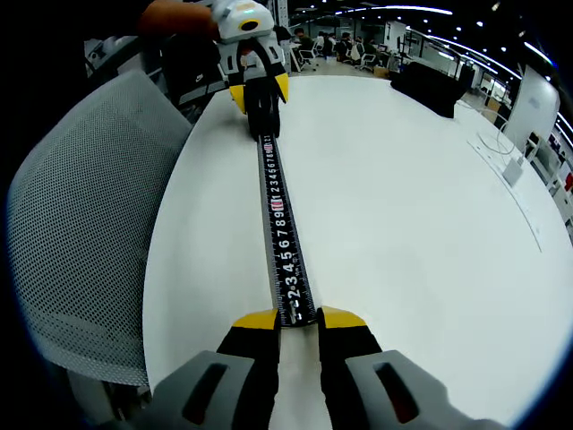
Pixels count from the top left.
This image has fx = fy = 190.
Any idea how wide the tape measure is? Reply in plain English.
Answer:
Somewhere near 1.0 in.
